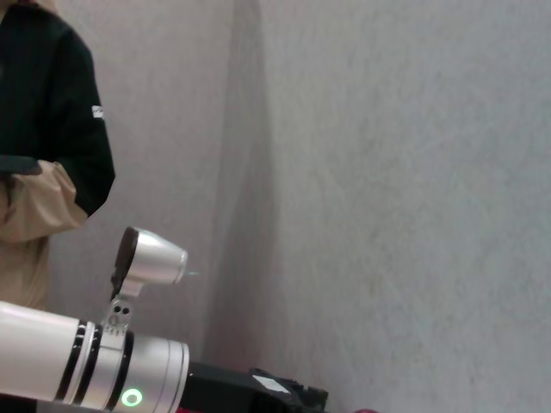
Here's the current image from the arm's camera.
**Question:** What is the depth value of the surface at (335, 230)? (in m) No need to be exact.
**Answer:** 0.99

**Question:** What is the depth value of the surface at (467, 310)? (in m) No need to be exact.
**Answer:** 0.68

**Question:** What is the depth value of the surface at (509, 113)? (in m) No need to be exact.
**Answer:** 0.66

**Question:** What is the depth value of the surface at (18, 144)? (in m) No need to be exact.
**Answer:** 1.08

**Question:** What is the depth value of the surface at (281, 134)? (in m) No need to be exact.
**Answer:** 1.24

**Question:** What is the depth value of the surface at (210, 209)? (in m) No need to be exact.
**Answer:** 1.61

